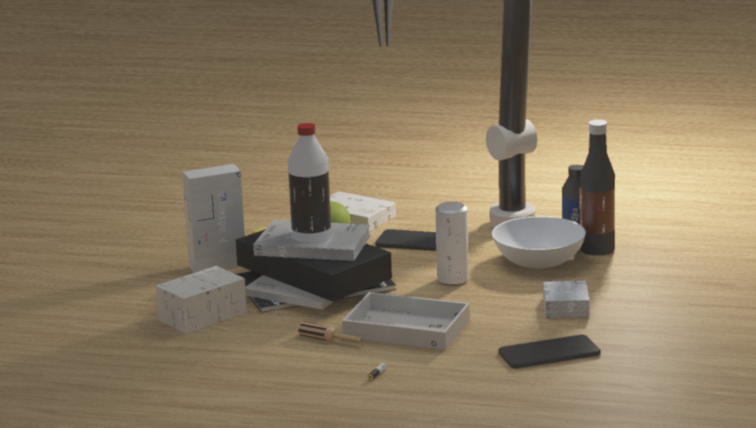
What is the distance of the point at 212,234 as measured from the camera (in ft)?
11.570

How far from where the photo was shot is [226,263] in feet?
11.660

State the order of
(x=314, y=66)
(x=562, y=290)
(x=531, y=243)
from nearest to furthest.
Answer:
(x=562, y=290) → (x=531, y=243) → (x=314, y=66)

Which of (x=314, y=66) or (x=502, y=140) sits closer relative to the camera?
(x=502, y=140)

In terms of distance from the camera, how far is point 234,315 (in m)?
3.358

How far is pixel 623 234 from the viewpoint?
364.7cm

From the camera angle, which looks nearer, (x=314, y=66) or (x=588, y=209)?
(x=588, y=209)

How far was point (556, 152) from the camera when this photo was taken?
4.086m

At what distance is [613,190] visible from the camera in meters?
3.532

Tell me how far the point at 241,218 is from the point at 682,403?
35.56 inches

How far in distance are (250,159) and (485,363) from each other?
1.095 meters

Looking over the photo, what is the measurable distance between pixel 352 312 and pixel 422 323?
0.113 metres

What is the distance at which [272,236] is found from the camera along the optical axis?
344.6cm

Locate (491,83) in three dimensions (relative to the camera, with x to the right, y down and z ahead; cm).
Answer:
(25.0, -28.7, 454.1)

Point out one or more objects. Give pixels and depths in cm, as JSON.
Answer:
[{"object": "bowl", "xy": [538, 241], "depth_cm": 359.0}, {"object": "can", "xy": [452, 243], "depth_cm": 342.2}]

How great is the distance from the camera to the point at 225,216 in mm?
3525

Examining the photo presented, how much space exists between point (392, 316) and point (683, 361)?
48.5cm

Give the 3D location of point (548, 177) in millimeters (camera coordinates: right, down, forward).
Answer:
(326, -69, 3944)
